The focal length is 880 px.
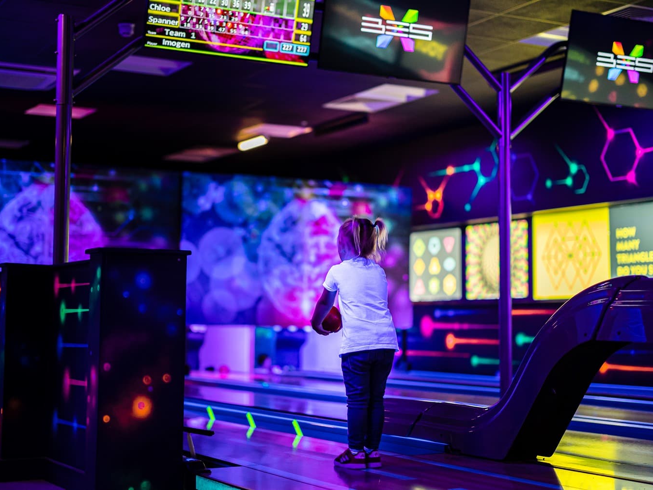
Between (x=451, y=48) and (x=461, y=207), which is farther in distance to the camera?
(x=461, y=207)

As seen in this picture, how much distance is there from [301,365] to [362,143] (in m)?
3.43

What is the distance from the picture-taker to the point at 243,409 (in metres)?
7.38

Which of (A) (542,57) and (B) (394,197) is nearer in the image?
(A) (542,57)

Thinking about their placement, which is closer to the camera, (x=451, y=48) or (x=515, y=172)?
(x=451, y=48)

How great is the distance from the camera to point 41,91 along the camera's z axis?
29.9ft

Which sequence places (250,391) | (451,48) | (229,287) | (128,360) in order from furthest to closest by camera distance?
(229,287) → (250,391) → (451,48) → (128,360)

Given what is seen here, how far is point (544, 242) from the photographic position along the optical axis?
10.0 metres

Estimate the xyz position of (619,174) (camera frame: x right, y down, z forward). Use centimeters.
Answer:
(296, -71, 888)

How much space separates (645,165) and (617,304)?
525 cm

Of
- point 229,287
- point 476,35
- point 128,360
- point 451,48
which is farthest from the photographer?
point 229,287

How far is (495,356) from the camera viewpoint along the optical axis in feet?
34.0

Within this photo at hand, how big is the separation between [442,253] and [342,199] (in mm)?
1496

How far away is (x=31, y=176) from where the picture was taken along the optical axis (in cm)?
1013

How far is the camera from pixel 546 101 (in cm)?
643

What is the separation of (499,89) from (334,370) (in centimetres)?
658

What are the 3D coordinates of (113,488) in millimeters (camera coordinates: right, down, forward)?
(-857, 979, 3538)

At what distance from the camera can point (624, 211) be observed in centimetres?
902

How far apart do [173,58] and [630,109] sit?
455 cm

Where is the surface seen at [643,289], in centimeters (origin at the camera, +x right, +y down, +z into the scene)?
(135, 19, 375)

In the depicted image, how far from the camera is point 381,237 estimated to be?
13.2 feet

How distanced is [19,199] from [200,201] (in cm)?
214

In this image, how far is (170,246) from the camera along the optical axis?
10657 mm
